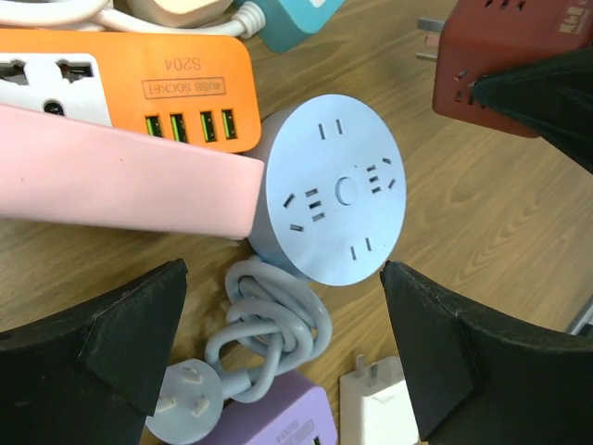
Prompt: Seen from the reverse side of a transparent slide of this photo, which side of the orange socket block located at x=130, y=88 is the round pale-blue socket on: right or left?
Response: left

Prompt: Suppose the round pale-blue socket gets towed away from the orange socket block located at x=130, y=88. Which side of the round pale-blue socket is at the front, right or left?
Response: right

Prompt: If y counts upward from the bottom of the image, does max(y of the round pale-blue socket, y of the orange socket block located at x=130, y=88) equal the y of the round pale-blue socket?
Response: no

